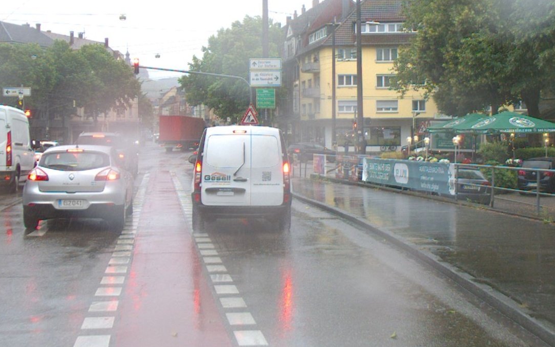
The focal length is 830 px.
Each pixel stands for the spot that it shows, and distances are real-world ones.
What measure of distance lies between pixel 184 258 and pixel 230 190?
9.05ft

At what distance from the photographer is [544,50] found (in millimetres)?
21810

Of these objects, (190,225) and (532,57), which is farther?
(532,57)

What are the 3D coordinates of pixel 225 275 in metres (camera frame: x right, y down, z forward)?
(-0.85, 1.61, 13.80)

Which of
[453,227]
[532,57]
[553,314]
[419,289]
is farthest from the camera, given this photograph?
[532,57]

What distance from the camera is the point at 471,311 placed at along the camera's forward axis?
761 cm

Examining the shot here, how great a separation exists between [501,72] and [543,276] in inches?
636

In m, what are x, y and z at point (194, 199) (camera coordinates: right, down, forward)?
(-1.35, 0.40, 13.56)

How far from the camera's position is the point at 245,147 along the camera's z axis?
1387 centimetres

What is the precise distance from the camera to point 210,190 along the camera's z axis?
13.8 metres

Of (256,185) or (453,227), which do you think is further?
(453,227)

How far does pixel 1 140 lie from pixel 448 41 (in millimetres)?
30905

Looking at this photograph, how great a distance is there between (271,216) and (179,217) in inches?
59.2

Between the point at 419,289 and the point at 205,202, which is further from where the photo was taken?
the point at 205,202

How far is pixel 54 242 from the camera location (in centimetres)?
1440

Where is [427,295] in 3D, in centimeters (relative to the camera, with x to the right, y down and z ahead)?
(152, 118, 843)

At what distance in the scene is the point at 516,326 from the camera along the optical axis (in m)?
7.11

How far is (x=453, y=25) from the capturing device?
161 feet

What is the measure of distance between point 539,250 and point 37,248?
23.1 ft

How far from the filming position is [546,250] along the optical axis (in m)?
10.8

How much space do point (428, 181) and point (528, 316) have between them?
45.9 ft

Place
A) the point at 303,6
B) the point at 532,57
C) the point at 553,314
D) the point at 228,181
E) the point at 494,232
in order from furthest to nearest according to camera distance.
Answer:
the point at 303,6 > the point at 532,57 > the point at 228,181 > the point at 494,232 > the point at 553,314

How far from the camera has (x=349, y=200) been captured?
1795 inches
